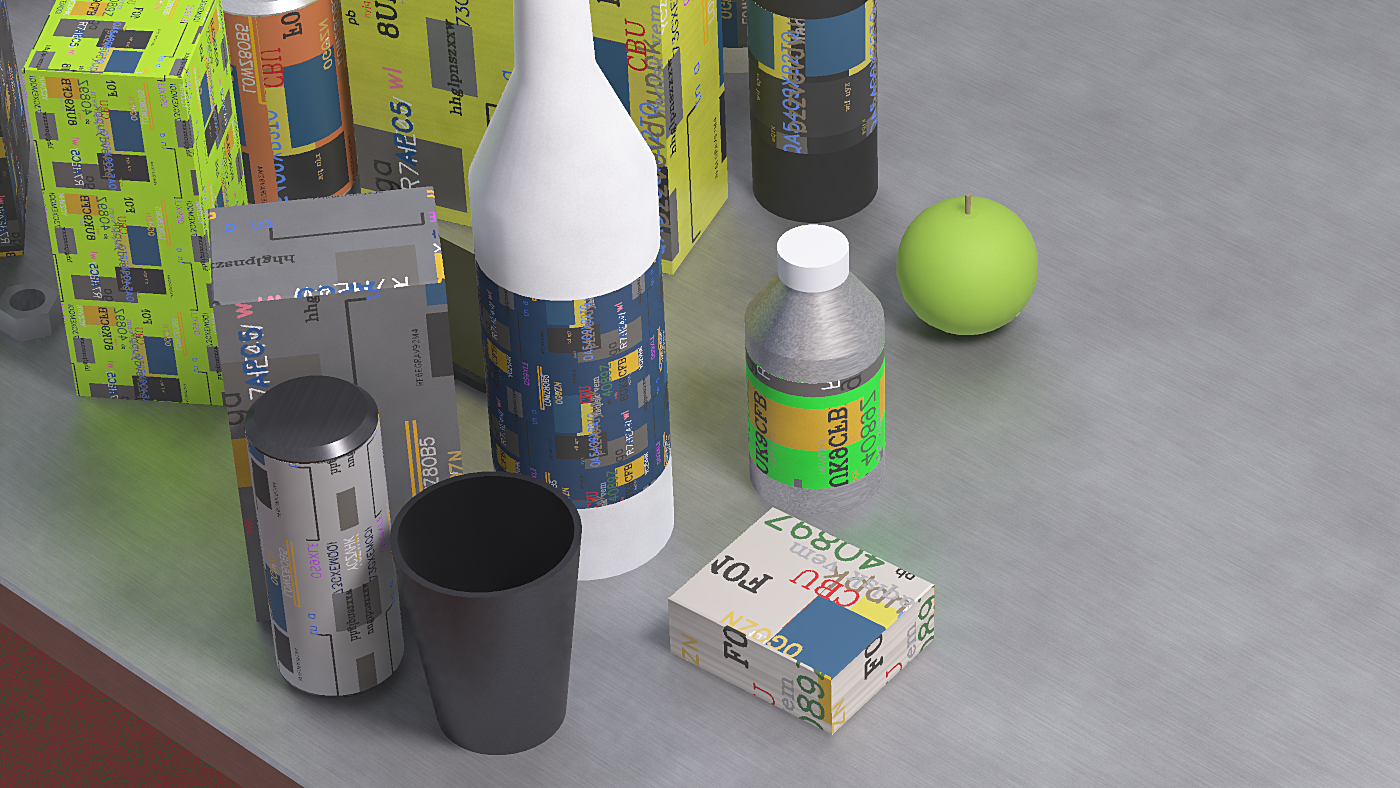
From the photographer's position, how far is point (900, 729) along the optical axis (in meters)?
1.622

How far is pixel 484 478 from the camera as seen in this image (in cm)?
160.6

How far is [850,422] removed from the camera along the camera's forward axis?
169.8 cm

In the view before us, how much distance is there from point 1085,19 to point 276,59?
426 millimetres

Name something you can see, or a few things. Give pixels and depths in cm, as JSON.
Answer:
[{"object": "can", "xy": [325, 535], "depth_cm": 158.7}, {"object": "box", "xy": [136, 188], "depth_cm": 172.6}]

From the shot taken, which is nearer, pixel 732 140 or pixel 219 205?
pixel 219 205

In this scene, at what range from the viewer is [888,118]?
195.4cm

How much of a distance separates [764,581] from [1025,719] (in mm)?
121

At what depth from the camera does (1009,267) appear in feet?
5.856

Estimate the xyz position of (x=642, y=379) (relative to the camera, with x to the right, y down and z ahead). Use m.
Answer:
(-0.024, -0.006, 1.646)

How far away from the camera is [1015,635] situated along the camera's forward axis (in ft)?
5.455

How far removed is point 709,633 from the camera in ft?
5.368

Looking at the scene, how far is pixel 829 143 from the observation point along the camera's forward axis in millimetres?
1862

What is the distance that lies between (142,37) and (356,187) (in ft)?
0.767

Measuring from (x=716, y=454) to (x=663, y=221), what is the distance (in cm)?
13.7

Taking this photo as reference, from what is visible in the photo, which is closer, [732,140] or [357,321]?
[357,321]

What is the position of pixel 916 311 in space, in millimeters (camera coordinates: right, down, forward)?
(98, -37, 1805)

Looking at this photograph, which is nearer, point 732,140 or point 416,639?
point 416,639
